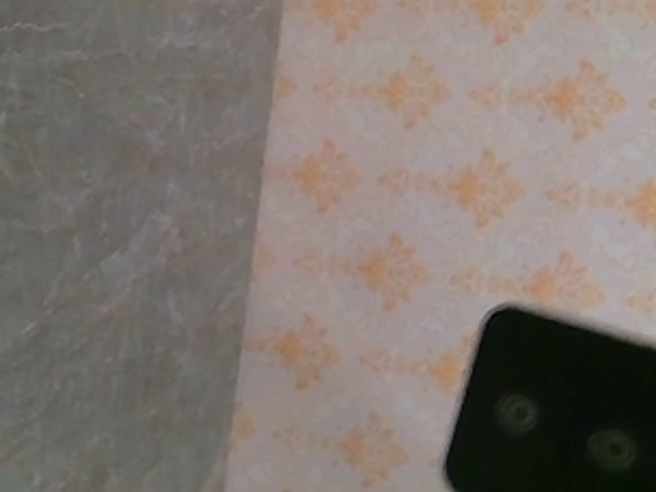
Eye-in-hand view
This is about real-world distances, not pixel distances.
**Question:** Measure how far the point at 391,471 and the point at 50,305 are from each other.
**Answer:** About 39.0 cm.

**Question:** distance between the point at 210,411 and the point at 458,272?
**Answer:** About 22.2 cm.

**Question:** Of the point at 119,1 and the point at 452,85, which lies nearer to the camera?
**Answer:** The point at 119,1.

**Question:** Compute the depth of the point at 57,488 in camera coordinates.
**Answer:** About 38.0 cm.

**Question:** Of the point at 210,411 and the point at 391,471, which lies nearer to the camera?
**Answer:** The point at 210,411.

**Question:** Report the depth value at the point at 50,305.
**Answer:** About 35.9 cm.

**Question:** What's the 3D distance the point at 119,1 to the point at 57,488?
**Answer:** About 23.1 cm.

